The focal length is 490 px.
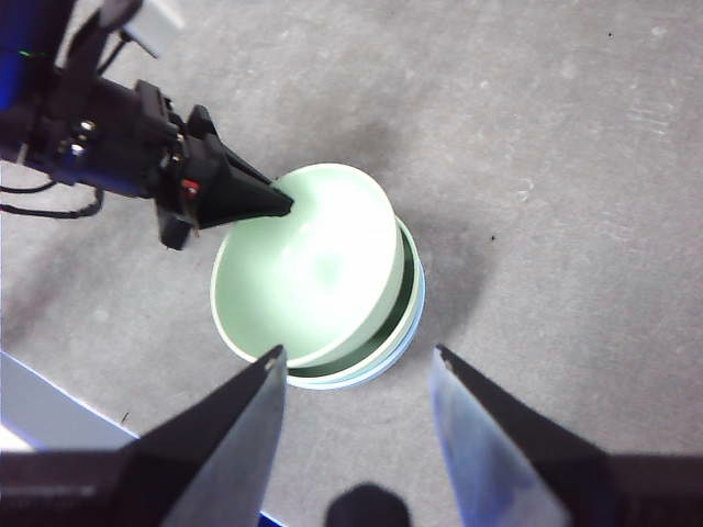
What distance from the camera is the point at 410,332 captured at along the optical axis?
1.025ft

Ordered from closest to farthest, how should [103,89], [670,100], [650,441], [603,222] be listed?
[103,89] < [650,441] < [603,222] < [670,100]

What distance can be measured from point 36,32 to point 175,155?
0.287 ft

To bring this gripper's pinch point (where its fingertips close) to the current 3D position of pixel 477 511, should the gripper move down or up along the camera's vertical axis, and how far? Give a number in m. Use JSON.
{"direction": "down", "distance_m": 0.023}

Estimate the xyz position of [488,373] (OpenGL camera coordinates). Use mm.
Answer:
(90, -79, -350)

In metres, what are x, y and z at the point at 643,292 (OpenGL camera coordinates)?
(0.198, -0.022, -0.349)

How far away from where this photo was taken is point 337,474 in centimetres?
34.3

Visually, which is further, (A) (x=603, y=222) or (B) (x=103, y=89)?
(A) (x=603, y=222)

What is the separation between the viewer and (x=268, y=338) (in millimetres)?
329

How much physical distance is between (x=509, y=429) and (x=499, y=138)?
391mm

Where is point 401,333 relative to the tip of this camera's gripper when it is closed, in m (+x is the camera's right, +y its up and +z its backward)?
(0.025, -0.017, -0.165)

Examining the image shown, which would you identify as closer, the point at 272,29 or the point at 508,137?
the point at 508,137

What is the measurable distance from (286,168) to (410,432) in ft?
0.905

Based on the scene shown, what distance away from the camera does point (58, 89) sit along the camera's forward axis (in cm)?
25.7

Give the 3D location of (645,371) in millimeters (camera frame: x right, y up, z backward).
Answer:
(186, -72, -325)

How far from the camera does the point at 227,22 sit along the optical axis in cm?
62.4

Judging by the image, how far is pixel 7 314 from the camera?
1.598 feet

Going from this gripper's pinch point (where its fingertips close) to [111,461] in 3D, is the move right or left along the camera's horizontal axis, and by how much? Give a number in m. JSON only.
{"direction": "left", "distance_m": 0.028}

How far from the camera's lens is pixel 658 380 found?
12.65 inches

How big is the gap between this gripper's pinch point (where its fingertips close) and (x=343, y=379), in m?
0.168

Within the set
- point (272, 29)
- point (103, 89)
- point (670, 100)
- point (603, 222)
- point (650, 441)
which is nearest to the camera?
point (103, 89)

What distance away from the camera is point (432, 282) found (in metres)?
0.393

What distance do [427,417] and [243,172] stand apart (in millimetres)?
210

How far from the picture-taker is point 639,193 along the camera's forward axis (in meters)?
0.382

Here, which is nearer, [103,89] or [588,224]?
[103,89]

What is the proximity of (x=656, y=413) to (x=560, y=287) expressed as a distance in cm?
10.1

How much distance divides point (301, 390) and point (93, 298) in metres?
0.235
